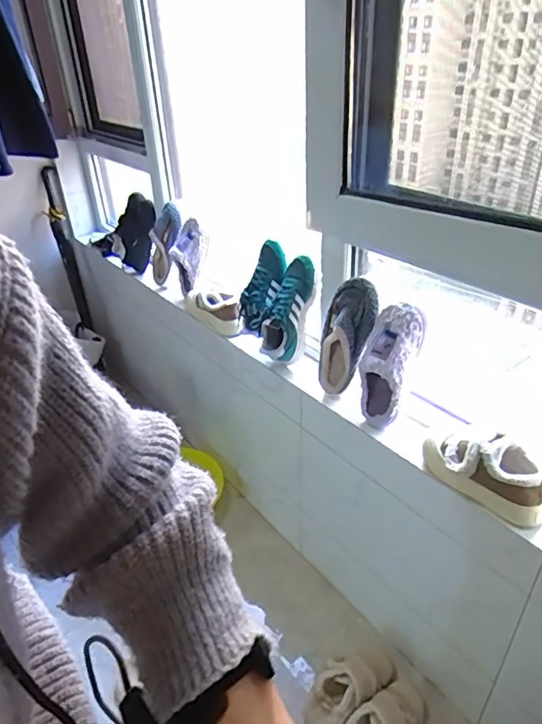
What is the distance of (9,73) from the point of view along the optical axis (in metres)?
1.117

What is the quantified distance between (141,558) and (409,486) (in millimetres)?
844

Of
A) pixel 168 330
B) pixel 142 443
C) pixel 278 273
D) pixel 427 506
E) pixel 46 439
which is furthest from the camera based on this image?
pixel 168 330

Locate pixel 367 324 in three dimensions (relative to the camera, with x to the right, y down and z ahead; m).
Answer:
(0.201, -0.078, 1.072)

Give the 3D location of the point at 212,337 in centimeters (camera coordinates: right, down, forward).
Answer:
(-16.6, -6.9, 147.4)

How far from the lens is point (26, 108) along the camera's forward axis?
1151mm

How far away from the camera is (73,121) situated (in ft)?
6.236

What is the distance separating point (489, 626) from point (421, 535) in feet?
0.678

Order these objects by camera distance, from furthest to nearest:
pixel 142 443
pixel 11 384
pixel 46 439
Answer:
pixel 142 443 → pixel 46 439 → pixel 11 384

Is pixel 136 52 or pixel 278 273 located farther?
pixel 136 52

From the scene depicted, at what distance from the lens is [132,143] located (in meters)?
1.722

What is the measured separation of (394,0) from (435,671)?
134.5 centimetres

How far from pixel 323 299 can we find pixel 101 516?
96.7 cm

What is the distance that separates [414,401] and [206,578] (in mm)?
877

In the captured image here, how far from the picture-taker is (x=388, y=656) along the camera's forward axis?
1.249 meters

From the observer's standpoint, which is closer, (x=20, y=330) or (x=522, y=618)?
(x=20, y=330)

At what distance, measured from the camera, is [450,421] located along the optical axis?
106.6 centimetres

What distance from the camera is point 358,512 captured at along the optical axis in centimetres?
124.1

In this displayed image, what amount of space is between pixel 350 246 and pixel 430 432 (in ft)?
1.394

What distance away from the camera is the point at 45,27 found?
69.38 inches

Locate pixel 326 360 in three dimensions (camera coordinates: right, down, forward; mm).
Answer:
(126, -4, 1181)

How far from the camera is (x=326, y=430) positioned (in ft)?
3.976

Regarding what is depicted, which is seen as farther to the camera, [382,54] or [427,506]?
[427,506]
